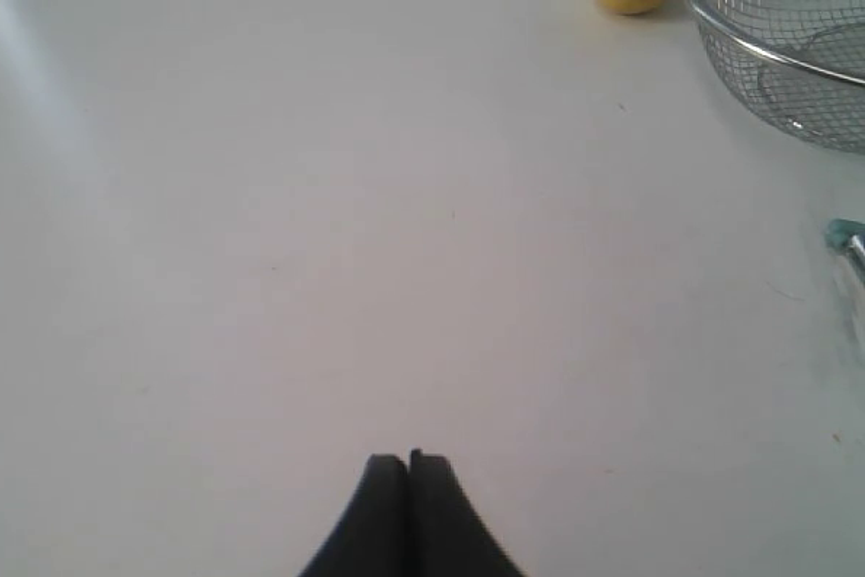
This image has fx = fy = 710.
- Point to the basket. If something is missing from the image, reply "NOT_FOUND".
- (784, 64)
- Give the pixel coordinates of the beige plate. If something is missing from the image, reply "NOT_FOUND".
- NOT_FOUND
